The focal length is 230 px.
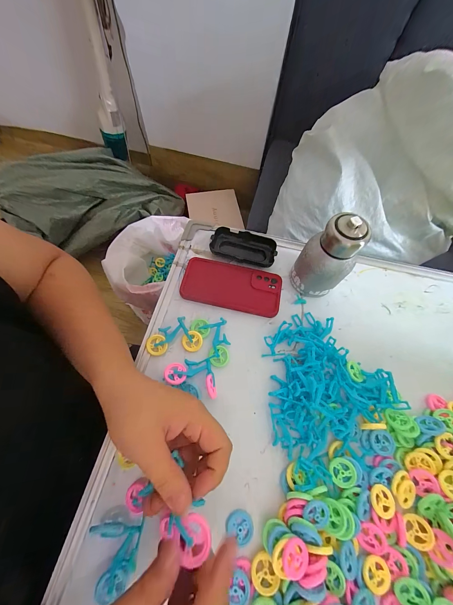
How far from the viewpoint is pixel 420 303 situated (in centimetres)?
38.7

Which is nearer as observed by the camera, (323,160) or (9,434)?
(9,434)

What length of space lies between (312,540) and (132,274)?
1.952ft

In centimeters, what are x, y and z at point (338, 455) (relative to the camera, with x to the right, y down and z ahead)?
(13.7, 18.7, 27.8)

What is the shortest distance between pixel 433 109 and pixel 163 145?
89.1cm

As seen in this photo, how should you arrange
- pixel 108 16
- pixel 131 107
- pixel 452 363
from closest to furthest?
pixel 452 363 → pixel 108 16 → pixel 131 107

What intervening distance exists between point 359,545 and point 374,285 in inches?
13.85

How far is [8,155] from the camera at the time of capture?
1.251 meters

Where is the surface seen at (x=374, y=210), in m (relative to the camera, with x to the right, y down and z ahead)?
(0.337, -0.210, 0.517)

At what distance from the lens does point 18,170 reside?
0.879 metres

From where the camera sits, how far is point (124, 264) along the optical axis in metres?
0.553

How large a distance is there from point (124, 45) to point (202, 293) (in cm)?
90.0

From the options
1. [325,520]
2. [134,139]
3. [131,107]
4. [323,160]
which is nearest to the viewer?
[325,520]

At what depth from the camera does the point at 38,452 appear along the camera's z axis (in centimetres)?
26.5

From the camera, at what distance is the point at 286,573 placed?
217 millimetres

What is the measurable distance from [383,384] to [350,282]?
0.568 ft

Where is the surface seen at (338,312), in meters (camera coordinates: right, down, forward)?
(0.186, 0.017, 0.375)

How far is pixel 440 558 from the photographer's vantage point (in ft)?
0.781

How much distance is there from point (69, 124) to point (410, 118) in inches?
53.76

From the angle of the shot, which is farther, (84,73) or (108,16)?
(84,73)

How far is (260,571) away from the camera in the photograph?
9.28 inches

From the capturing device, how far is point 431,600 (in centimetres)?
22.5
